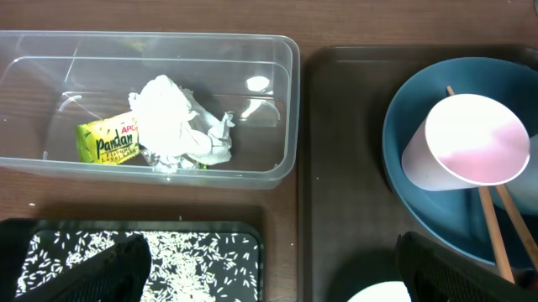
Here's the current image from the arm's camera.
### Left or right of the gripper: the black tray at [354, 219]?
right

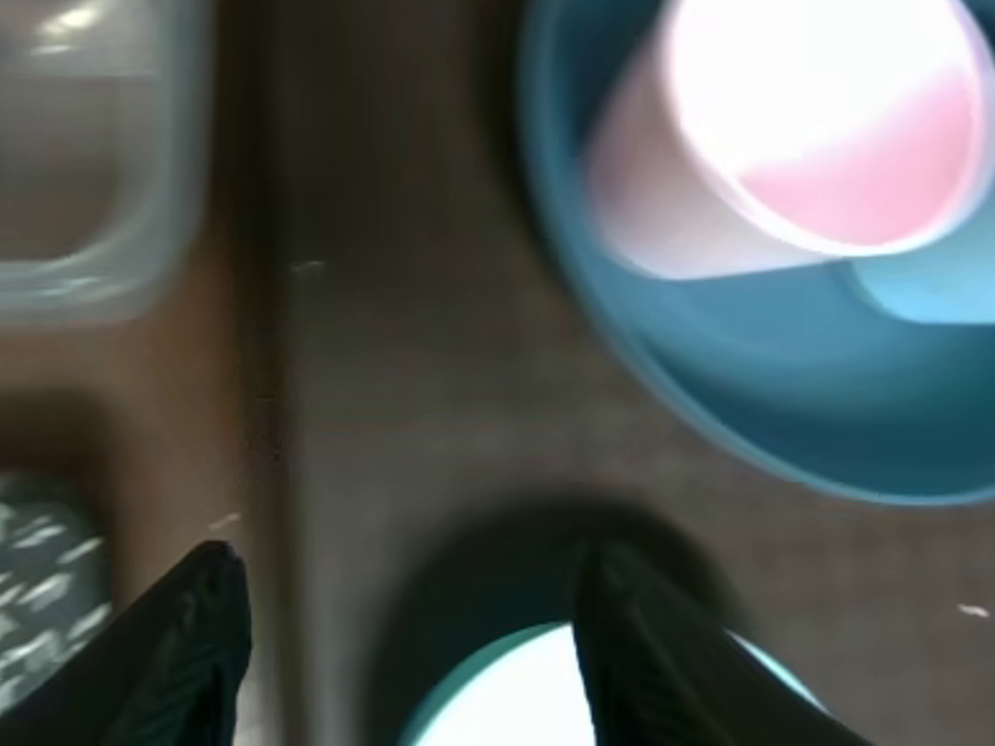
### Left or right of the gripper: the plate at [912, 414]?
right

